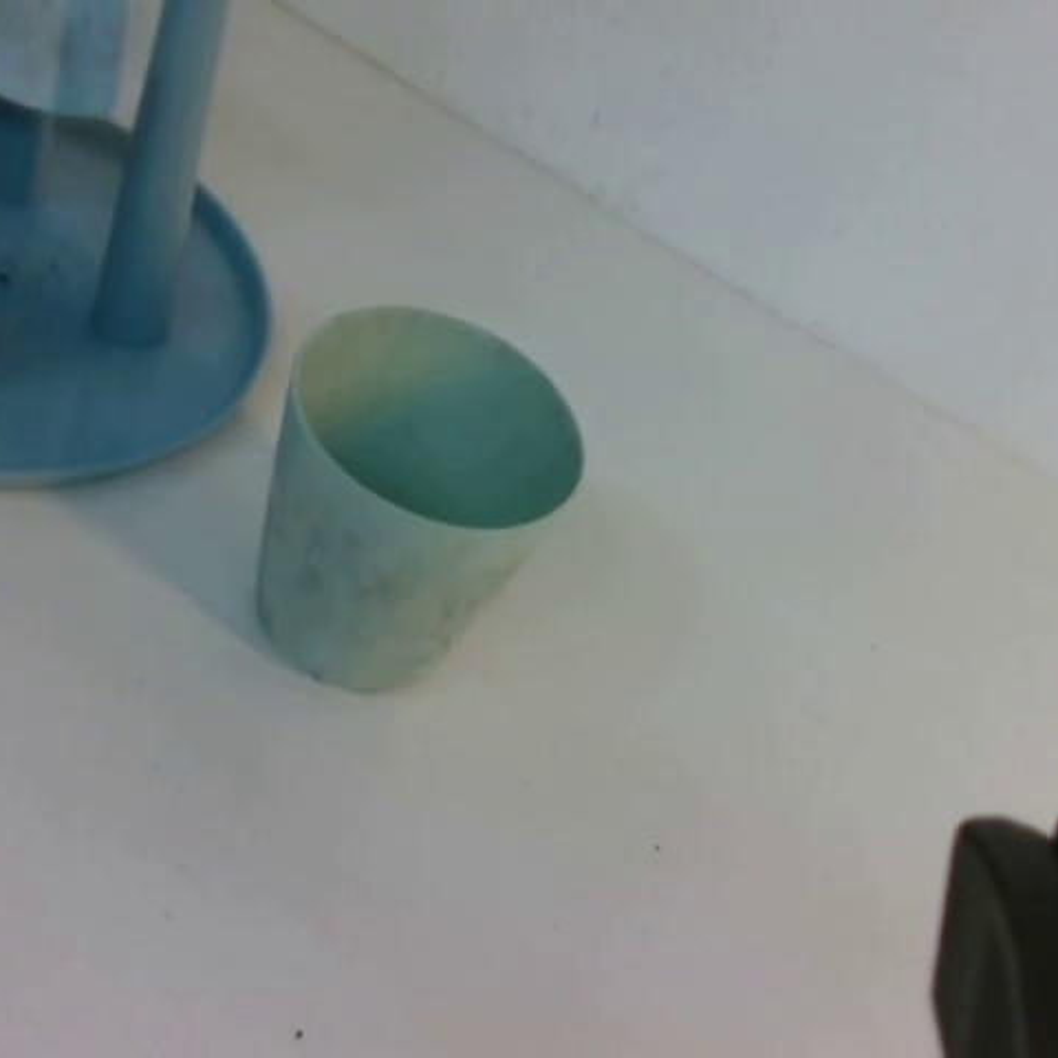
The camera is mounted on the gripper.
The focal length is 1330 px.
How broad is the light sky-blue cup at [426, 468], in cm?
That'd be about 6.9 centimetres.
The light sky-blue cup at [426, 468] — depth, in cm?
Estimated at 39.0 centimetres.
